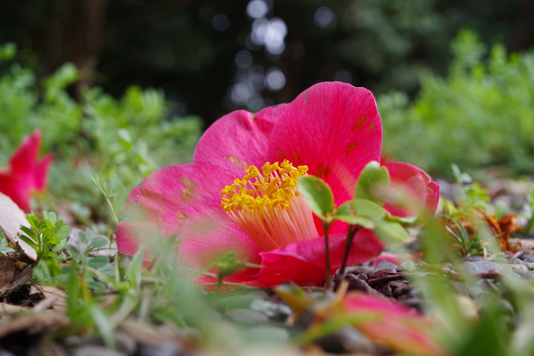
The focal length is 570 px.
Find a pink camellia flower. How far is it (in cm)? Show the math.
Position in the image: (271, 189)
Edges: (117, 242), (416, 168)
Apparent size = √((416 − 117)² + (242 − 168)²) = 308 px
Actual size ≈ 8.0 cm
Distance from the camera = focal length × actual size / apparent size = 570 × 8.0 / 308 = 14.8 cm
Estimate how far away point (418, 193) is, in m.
0.125
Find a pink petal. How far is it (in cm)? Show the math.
Position in the image: (184, 216)
Edges: (129, 197), (257, 246)
Apparent size = √((257 − 129)² + (246 − 197)²) = 137 px
Actual size ≈ 3.6 cm
Distance from the camera = focal length × actual size / apparent size = 570 × 3.6 / 137 = 15.0 cm
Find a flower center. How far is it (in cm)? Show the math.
Position in the image: (269, 205)
Edges: (237, 179), (310, 238)
Apparent size = √((310 − 237)² + (238 − 179)²) = 94 px
Actual size ≈ 2.4 cm
Distance from the camera = focal length × actual size / apparent size = 570 × 2.4 / 94 = 14.6 cm
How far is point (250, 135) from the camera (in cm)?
16.3
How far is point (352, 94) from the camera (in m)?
0.145
